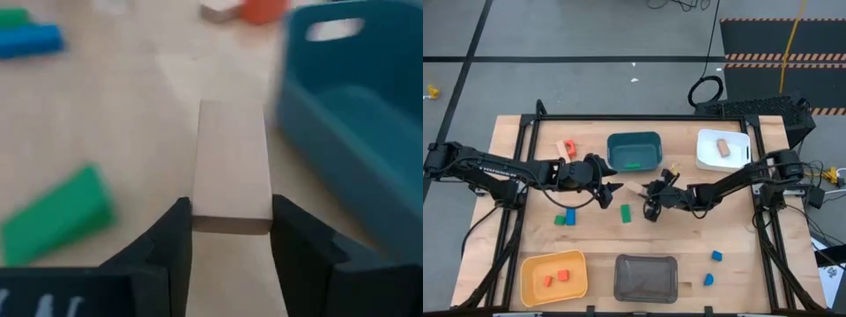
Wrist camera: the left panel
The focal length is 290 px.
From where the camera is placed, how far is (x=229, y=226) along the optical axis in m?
0.10

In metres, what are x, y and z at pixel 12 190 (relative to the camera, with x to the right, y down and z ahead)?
(-0.118, 0.019, 0.161)

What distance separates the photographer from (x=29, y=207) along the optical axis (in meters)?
0.15

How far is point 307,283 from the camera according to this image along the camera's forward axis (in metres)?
0.07

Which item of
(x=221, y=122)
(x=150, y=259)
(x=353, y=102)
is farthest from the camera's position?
(x=353, y=102)

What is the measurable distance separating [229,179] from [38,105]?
0.594 feet

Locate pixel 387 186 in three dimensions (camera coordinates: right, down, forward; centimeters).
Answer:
(8.5, 1.4, 14.2)

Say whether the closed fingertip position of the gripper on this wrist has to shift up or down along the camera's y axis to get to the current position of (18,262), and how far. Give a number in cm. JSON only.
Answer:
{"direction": "down", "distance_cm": 3.2}

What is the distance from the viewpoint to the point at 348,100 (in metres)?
0.26

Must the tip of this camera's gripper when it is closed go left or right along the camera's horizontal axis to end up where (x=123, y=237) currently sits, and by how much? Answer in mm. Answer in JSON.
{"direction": "left", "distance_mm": 53}

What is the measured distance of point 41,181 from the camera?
168 mm

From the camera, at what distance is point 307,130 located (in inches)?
7.19

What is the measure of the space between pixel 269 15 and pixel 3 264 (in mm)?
352

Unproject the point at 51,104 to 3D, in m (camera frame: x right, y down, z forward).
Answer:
(-0.123, -0.042, 0.212)

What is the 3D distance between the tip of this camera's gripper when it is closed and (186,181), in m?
0.08

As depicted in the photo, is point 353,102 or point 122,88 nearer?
point 122,88

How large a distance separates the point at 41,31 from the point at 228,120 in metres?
0.23

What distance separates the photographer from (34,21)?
279mm

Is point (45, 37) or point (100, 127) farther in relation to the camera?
point (45, 37)

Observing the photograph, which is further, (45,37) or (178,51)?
(178,51)

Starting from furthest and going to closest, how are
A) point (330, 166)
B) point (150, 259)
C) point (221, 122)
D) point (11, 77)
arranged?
point (11, 77) → point (330, 166) → point (221, 122) → point (150, 259)

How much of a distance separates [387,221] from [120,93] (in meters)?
0.20

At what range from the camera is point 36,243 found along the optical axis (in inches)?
5.32

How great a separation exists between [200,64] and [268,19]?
0.441 ft

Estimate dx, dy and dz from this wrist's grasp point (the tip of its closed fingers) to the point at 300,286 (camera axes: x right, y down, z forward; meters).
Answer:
(0.018, 0.015, -0.034)

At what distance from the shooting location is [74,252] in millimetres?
144

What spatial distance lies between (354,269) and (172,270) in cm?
3.9
